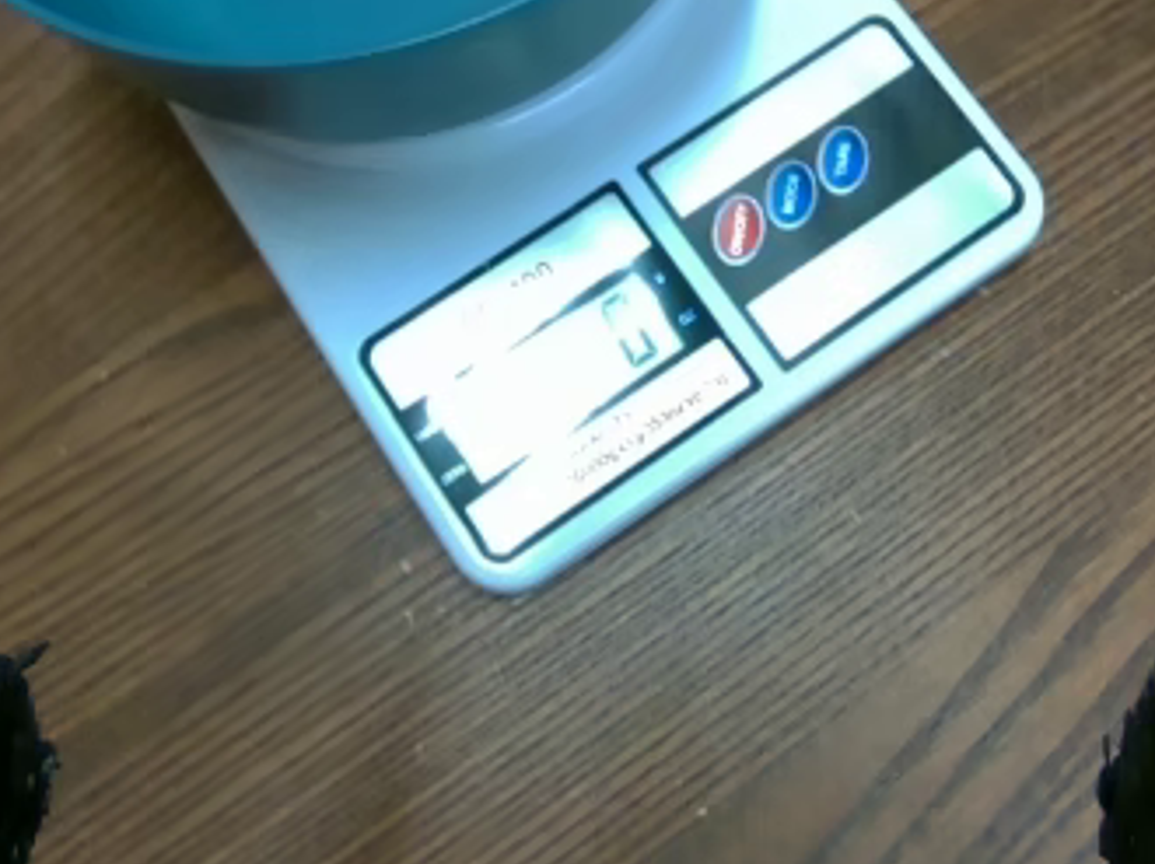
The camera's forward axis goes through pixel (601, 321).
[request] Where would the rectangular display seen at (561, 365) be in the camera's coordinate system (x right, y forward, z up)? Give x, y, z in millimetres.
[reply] [-8, 243, -10]
